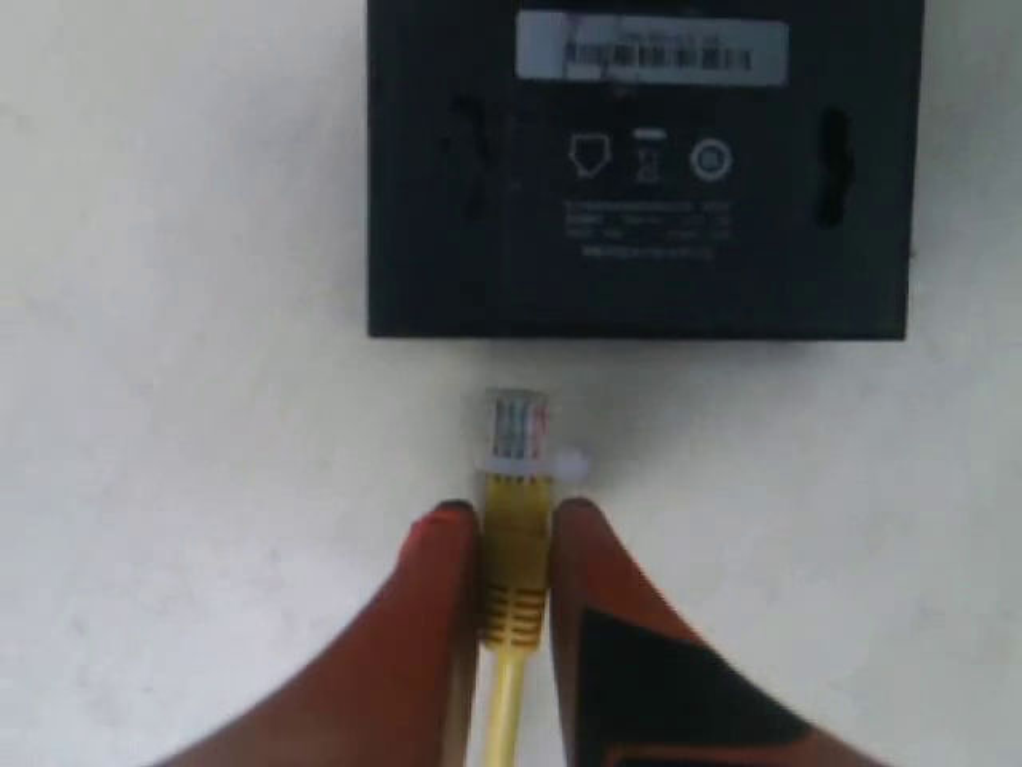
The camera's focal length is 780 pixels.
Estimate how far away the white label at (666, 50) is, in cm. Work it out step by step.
Actual size ≈ 4.1 cm
Edges: (515, 44), (788, 56)
Size in the image = √((788 − 515)² + (56 − 44)²) = 273 px
Depth = focal length × actual size / size in the image = 780 × 4.1 / 273 = 11.7 cm
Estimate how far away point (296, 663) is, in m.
0.142
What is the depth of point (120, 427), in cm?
13.6
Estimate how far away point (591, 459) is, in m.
0.144
